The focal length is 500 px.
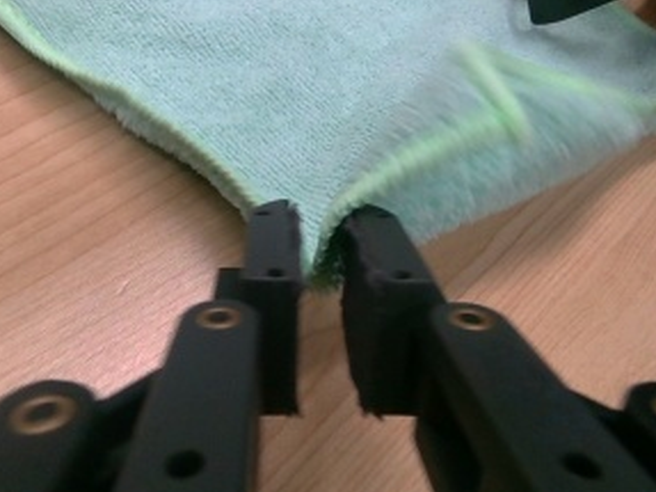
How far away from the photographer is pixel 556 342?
145 mm

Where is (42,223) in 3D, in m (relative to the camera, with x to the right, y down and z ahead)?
(-0.075, -0.006, 0.123)

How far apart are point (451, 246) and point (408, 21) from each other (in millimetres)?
102

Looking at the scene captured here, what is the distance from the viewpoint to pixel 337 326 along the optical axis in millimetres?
123

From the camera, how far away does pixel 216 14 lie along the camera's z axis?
0.17 meters

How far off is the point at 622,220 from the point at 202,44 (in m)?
0.16

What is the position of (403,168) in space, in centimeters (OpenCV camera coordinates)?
(1.8, -1.9, 12.2)

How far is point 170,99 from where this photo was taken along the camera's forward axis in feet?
0.50

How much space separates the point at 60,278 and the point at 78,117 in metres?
0.06

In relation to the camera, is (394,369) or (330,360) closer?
(394,369)

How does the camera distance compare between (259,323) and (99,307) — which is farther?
(99,307)

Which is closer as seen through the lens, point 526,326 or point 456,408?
point 456,408

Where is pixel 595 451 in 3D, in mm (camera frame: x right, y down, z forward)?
(27, 21, 53)

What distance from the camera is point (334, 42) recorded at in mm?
185

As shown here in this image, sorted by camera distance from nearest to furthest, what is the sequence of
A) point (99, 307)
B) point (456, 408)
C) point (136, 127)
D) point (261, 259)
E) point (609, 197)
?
point (456, 408) < point (261, 259) < point (99, 307) < point (136, 127) < point (609, 197)

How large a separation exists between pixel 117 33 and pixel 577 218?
167 mm

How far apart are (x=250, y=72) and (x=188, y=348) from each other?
12.5cm

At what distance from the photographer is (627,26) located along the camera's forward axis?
0.24 m

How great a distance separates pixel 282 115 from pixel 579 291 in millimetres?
108

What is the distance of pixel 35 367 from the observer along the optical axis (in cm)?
10.4

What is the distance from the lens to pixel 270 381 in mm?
84

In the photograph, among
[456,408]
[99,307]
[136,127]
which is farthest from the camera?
[136,127]

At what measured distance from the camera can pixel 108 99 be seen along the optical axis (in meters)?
0.15
